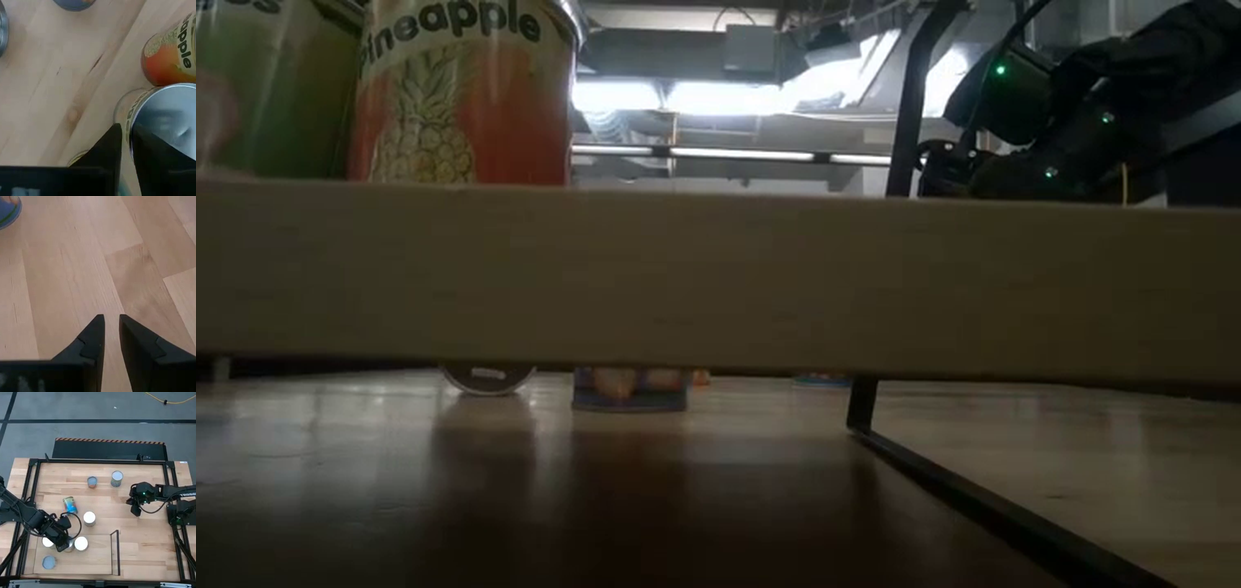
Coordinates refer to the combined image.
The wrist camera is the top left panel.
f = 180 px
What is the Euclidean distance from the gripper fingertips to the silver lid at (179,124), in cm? It measures 3 centimetres.
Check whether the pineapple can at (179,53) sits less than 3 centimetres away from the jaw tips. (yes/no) no
